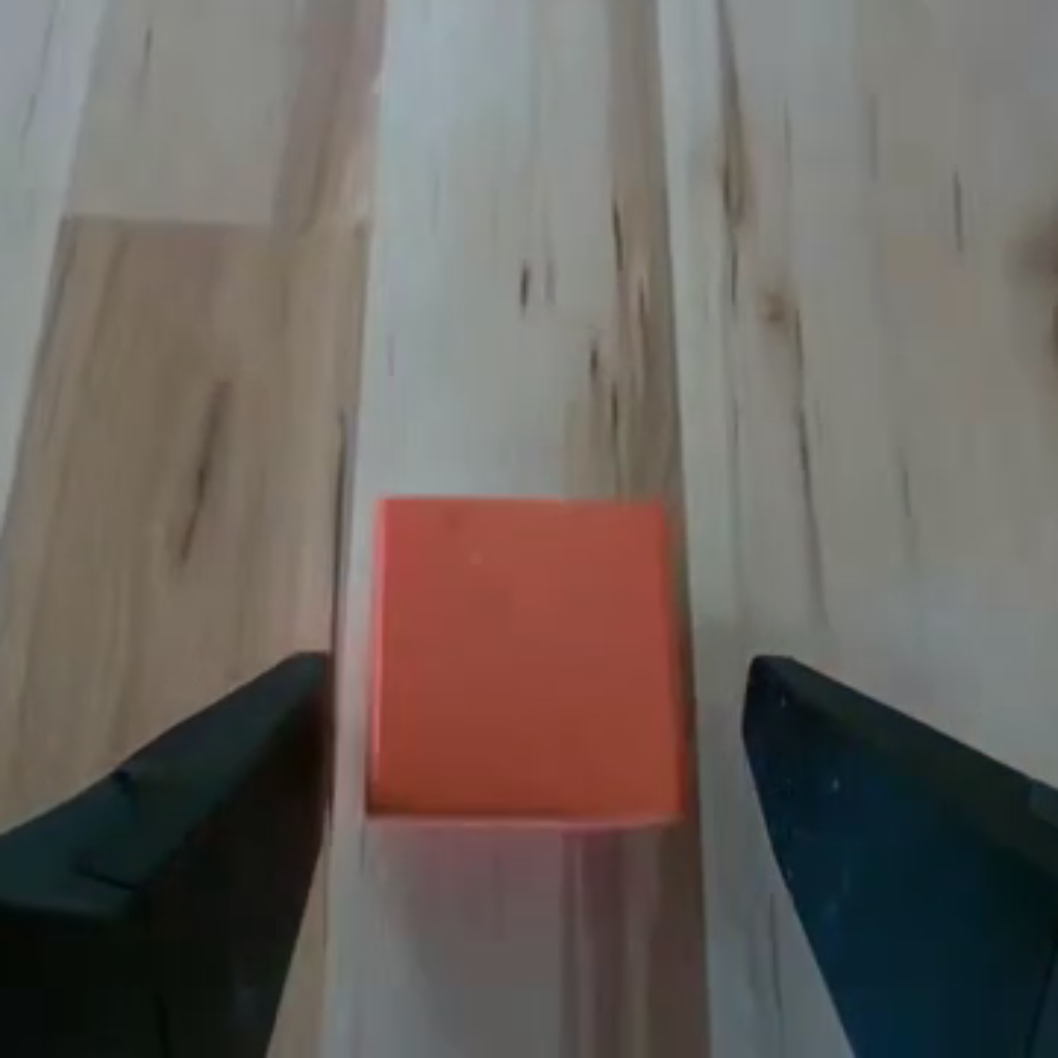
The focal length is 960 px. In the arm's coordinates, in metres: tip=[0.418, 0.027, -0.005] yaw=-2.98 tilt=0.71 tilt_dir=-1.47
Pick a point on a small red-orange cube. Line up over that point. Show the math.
Small red-orange cube: pixel (521, 653)
Spot straight below the gripper: (558, 704)
Gap right in the picture ≈ -0.006 m
Gap up in the picture ≈ 0.001 m
Picture right, in the arm's axes = (cos(yaw), sin(yaw)) = (cos(-2.98), sin(-2.98)) = (-0.987, -0.161)
Picture up, in the arm's axes = (-sin(yaw), cos(yaw)) = (0.161, -0.987)
Move = gap right · picture right + gap up · picture up = -0.006 · (-0.987, -0.161) + 0.001 · (0.161, -0.987) = (0.006, 0.000) m
Goal = tip + move = (0.418, 0.027) + (0.006, 0.000) = (0.424, 0.027) m
Length of the move = √(0.006² + 0.000²) = 0.006 m
Lined up before the move (within 0.02 m)? 0.006 < 0.02, so yes
